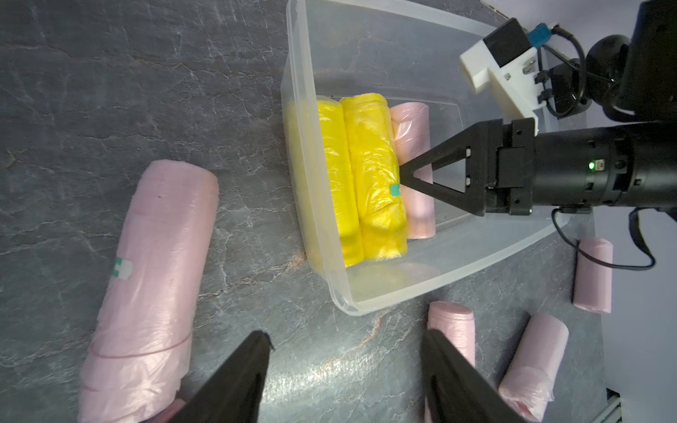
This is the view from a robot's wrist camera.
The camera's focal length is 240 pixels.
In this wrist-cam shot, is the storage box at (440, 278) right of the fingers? yes
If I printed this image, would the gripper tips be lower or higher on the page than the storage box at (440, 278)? lower
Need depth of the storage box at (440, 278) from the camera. 7.1 in
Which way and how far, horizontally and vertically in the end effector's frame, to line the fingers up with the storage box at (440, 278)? 3.0 in to the right; 1.5 in down
